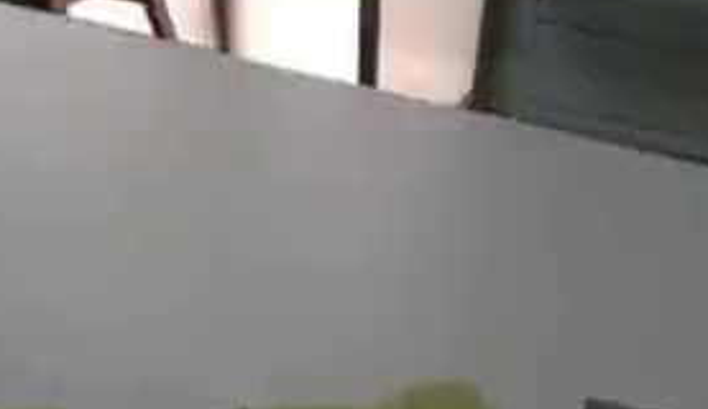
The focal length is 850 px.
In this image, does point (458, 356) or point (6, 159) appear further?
point (6, 159)

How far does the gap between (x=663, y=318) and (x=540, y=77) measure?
1.077m

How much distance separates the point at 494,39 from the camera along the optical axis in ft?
4.323

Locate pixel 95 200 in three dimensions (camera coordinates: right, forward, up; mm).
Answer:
(-98, 330, 1)

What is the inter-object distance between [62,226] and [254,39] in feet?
5.223

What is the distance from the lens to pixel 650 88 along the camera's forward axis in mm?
1230

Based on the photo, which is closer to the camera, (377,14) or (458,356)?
(458,356)

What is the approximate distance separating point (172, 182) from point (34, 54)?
0.154 meters

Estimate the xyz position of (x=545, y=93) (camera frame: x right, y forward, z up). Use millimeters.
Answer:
(300, 1314, 171)

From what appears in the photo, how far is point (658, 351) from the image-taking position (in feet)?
0.851

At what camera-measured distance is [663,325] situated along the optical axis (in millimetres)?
270

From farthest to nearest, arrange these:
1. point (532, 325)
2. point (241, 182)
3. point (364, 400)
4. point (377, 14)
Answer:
point (377, 14) > point (241, 182) > point (532, 325) > point (364, 400)

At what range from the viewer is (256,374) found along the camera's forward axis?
251 mm

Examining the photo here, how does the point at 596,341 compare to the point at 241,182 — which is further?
the point at 241,182

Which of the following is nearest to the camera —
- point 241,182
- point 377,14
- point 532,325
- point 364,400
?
point 364,400

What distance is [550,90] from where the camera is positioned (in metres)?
1.309

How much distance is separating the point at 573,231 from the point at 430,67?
1374 mm

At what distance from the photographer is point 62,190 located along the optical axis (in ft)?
1.101

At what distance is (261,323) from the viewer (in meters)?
0.270

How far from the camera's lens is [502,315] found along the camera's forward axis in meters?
0.273

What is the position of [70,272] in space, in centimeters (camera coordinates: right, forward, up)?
(-9.6, 29.2, -2.3)

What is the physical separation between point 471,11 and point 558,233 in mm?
1297

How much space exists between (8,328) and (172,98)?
16.5 cm
